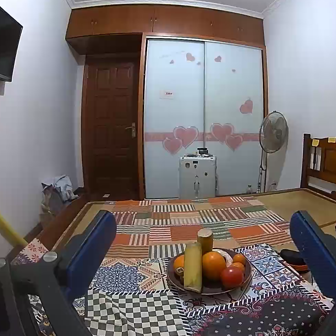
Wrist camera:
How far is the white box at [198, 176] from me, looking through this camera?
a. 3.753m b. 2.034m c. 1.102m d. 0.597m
b.
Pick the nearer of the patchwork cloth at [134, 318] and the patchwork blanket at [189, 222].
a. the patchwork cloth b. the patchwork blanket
a.
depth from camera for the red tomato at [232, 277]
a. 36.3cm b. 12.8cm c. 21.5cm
a.
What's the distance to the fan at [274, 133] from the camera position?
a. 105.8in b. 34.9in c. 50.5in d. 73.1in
d.
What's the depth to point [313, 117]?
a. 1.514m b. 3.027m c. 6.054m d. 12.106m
a.
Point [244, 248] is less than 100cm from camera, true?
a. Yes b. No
a.
